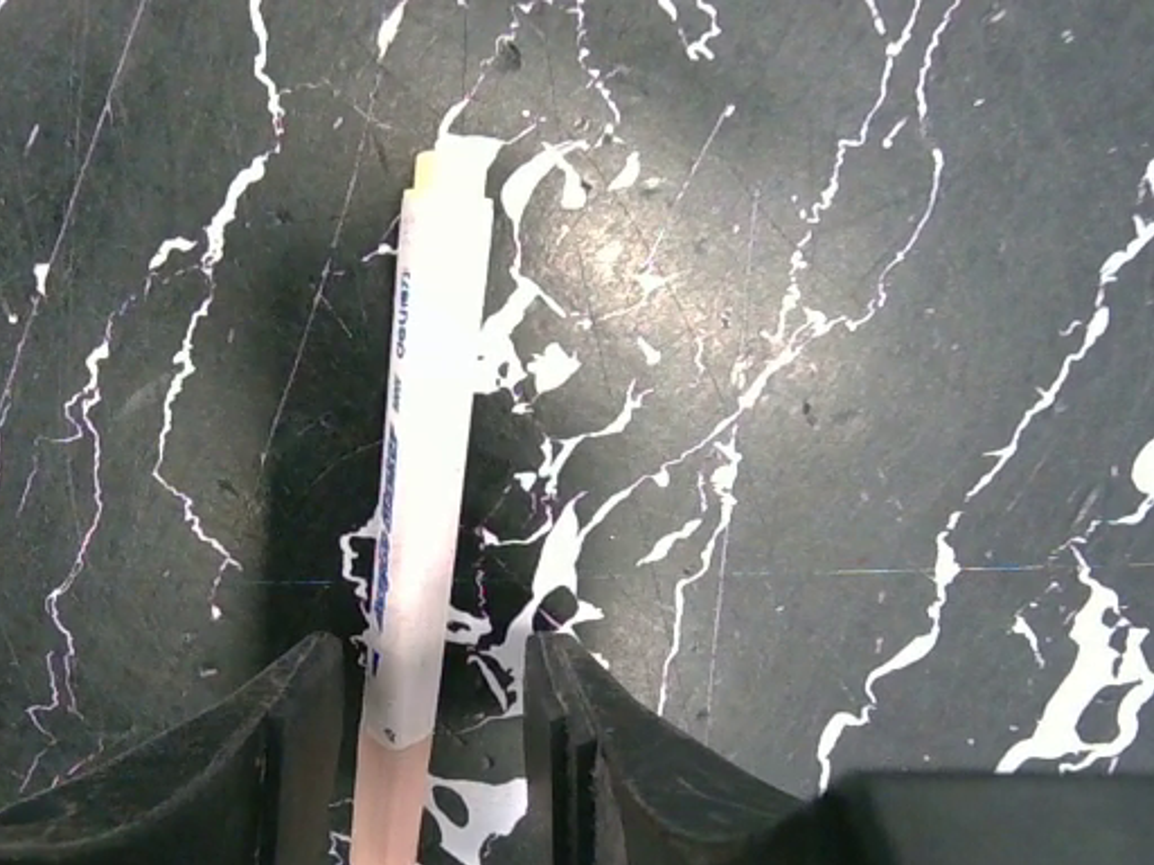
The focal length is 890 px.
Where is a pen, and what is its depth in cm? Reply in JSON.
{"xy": [445, 230], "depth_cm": 12.5}
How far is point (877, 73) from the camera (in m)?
0.129
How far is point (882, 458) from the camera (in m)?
0.147
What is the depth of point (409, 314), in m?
0.129
